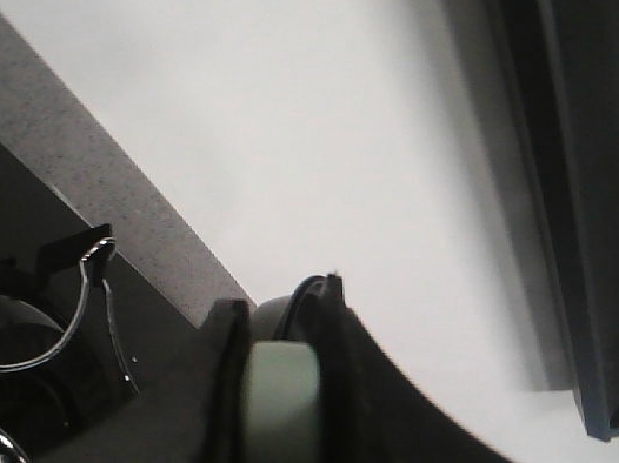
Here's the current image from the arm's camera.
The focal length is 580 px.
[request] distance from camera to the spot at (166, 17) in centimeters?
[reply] 39.5 cm
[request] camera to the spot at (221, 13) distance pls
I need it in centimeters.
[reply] 39.4 cm
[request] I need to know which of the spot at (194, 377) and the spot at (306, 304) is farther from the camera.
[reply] the spot at (306, 304)
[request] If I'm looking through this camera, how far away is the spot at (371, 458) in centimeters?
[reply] 7.0 cm
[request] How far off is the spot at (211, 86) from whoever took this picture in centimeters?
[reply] 43.7 cm
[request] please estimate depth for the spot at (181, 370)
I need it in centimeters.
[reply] 9.0 cm
